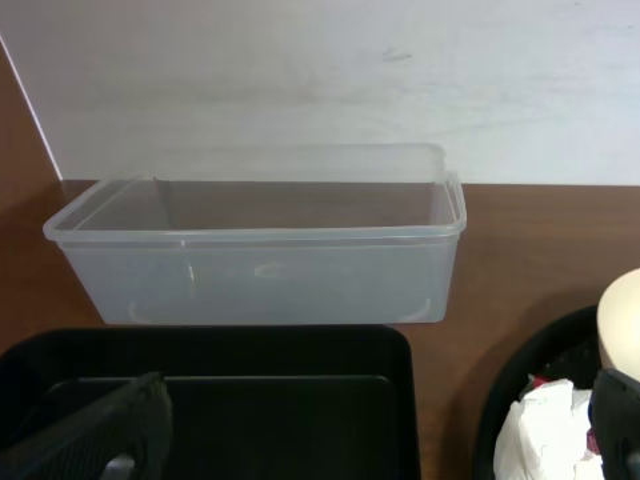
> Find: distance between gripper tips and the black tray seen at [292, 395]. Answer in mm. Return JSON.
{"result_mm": 223}
